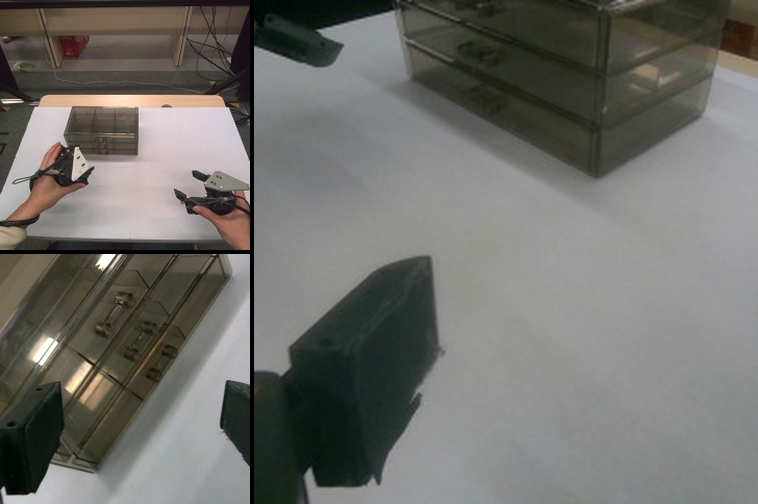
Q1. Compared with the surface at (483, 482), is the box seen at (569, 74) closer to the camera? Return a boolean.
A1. false

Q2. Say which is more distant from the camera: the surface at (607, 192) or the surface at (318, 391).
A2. the surface at (607, 192)

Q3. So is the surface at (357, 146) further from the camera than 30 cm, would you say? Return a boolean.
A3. true

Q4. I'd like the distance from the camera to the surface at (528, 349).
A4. 21.2 cm

